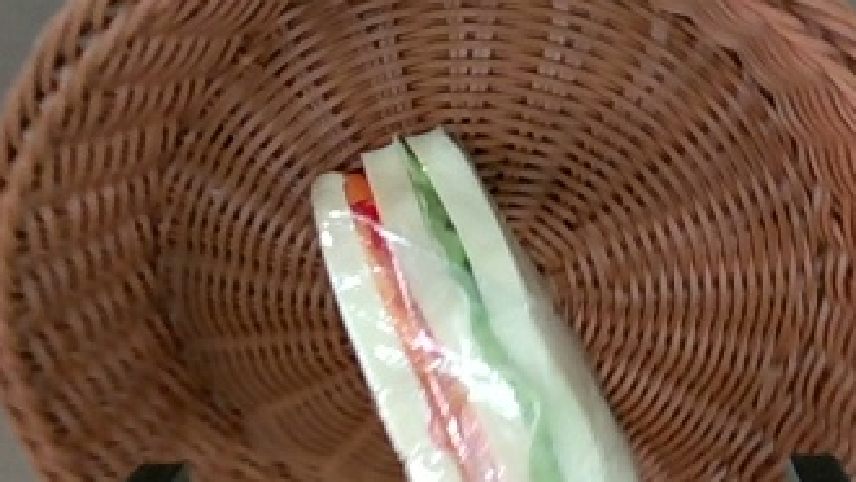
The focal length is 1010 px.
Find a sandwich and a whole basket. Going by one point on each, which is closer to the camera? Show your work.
Sandwich: pixel (507, 439), depth ≈ 26.4 cm
Whole basket: pixel (714, 156), depth ≈ 31.6 cm
Depths: 26.4 < 31.6
Closer to the camera: sandwich
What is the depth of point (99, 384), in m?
0.323
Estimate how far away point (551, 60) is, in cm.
30.8
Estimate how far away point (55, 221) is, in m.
0.296
